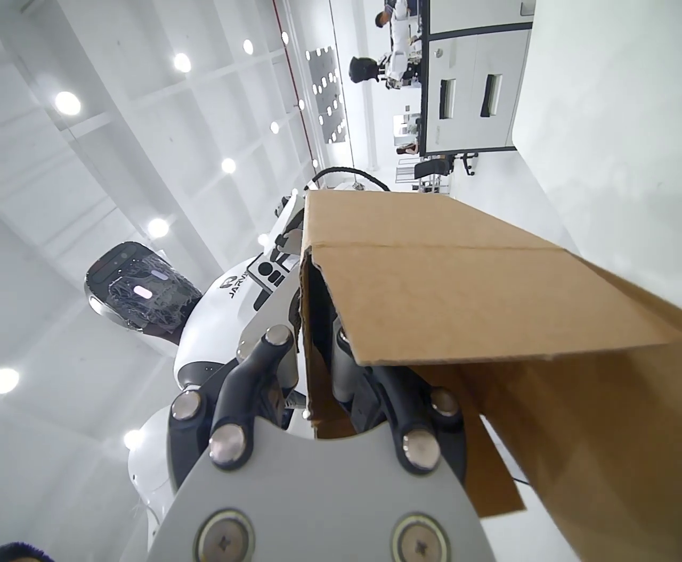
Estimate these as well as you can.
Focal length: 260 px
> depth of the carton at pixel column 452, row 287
8.7 cm
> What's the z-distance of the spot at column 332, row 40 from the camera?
535.0 cm
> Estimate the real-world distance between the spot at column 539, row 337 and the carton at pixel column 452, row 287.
2.8 cm
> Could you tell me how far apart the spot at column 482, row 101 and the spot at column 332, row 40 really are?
647.2 cm
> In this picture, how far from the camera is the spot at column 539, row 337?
6.9 cm
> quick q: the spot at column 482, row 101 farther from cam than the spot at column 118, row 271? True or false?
true
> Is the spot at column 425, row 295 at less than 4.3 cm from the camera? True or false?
false
